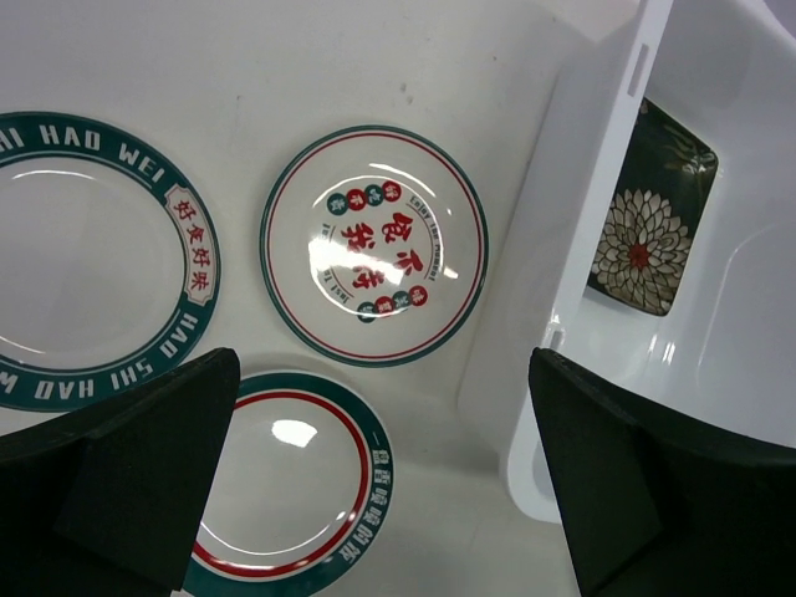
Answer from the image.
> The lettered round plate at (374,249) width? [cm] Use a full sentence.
The width across the lettered round plate at (374,249) works out to 19.9 centimetres.
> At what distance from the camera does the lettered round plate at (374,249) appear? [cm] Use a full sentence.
From the lens, the lettered round plate at (374,249) is about 41.5 centimetres away.
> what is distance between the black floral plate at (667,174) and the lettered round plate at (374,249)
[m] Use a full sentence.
The 3D distance between the black floral plate at (667,174) and the lettered round plate at (374,249) comes to 0.318 metres.
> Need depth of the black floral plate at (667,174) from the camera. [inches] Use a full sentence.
From the lens, the black floral plate at (667,174) is about 19.5 inches away.
